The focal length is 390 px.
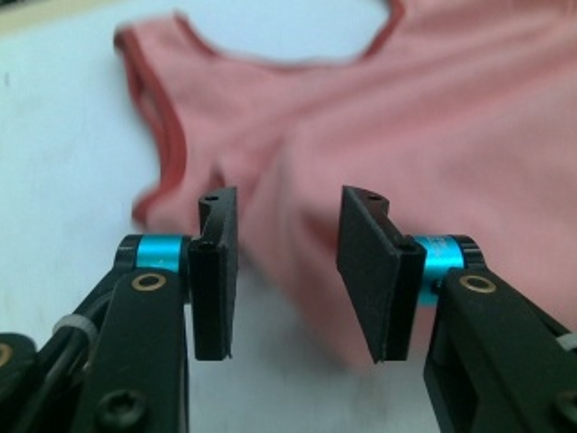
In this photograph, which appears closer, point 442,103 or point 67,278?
point 67,278

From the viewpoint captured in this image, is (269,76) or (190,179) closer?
(190,179)

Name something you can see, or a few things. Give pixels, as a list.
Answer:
- pink cloth (458, 143)

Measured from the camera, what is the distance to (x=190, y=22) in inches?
11.20

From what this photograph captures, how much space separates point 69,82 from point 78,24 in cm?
7.4

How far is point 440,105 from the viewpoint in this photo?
0.215 m

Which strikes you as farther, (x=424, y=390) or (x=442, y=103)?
(x=442, y=103)

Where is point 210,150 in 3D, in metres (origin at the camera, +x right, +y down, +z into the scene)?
(-0.041, -0.035, 0.202)

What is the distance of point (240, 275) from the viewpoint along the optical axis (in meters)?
0.166

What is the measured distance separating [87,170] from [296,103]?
120 millimetres

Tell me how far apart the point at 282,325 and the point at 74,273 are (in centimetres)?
9.2

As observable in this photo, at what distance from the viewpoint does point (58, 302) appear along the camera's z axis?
15.3cm

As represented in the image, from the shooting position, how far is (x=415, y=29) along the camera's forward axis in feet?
0.893

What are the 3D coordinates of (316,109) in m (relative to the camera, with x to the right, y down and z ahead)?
(0.015, -0.060, 0.220)

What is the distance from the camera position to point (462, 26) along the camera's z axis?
0.914ft

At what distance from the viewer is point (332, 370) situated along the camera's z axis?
0.145m

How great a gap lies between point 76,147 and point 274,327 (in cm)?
14.7

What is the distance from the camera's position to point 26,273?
6.26 inches
